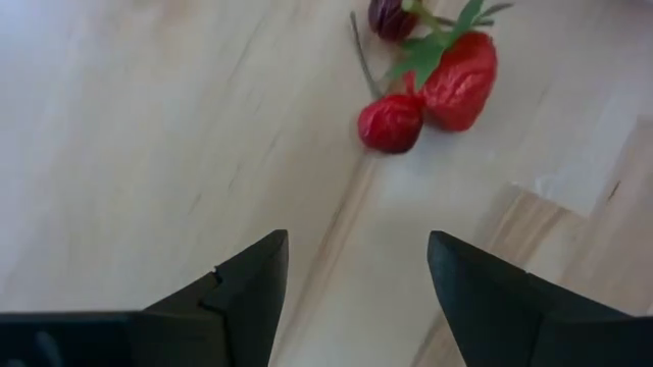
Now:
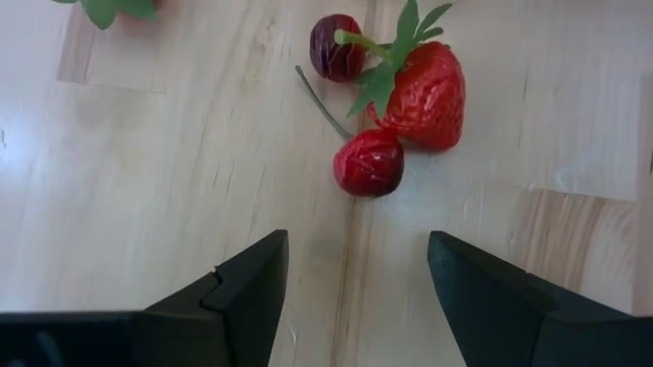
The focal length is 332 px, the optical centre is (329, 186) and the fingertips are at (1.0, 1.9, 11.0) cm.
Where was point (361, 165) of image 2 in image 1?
[385, 123]
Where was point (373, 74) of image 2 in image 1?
[420, 45]
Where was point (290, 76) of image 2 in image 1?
[342, 20]
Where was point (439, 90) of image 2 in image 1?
[474, 80]
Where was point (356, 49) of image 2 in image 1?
[414, 17]
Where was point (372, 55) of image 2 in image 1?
[422, 23]
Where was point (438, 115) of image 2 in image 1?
[465, 101]
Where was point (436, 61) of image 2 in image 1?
[480, 53]
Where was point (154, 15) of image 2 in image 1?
out of view
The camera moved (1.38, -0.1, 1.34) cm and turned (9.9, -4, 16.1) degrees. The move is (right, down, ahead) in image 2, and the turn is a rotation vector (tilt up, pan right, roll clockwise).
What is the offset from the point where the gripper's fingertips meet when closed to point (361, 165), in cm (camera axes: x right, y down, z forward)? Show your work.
Same point in image 1: (385, 123)
Lens distortion: small
Without the rotation = (385, 123) rotated by (-9.9, 4, -16.1) degrees = (396, 164)
Shift in x = 396 − 361 = 35 px
Pixels from centre = 396 − 329 = 67 px
Depth = (focal length × move right − pixels from centre × move ahead) ÷ shift = (332 × 1.38 − 67 × 1.34) ÷ 35 = (458.16 − 89.78) ÷ 35 = 368.38 ÷ 35 = 10.5 cm
Right of the camera = (x − centre x) × depth ÷ focal length = (361 − 329) × 10.5 ÷ 332 = 1.0 cm
Down from the camera = (y − centre y) × depth ÷ focal length = (165 − 186) × 10.5 ÷ 332 = -0.7 cm
Offset = (right, down, depth) − fingertips = (1.0, -0.7, 10.5) − (1.0, 1.9, 11.0) = (0.0, -2.6, -0.5) cm
Would closing now pinch that exact spot? no
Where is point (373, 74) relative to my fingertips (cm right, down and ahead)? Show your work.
Same point in image 1: (420, 45)
Lens distortion: small
Without the rotation = (420, 45) rotated by (-9.9, 4, -16.1) degrees = (405, 85)
Shift in x = 405 − 373 = 32 px
Pixels from centre = 405 − 329 = 76 px
Depth = (focal length × move right − pixels from centre × move ahead) ÷ shift = (332 × 1.38 − 76 × 1.34) ÷ 32 = (458.16 − 101.84) ÷ 32 = 356.32 ÷ 32 = 11.1 cm
Right of the camera = (x − centre x) × depth ÷ focal length = (373 − 329) × 11.1 ÷ 332 = 1.5 cm
Down from the camera = (y − centre y) × depth ÷ focal length = (74 − 186) × 11.1 ÷ 332 = -3.7 cm
Offset = (right, down, depth) − fingertips = (1.5, -3.7, 11.1) − (1.0, 1.9, 11.0) = (0.5, -5.6, 0.1) cm
Would closing now pinch that exact spot? no
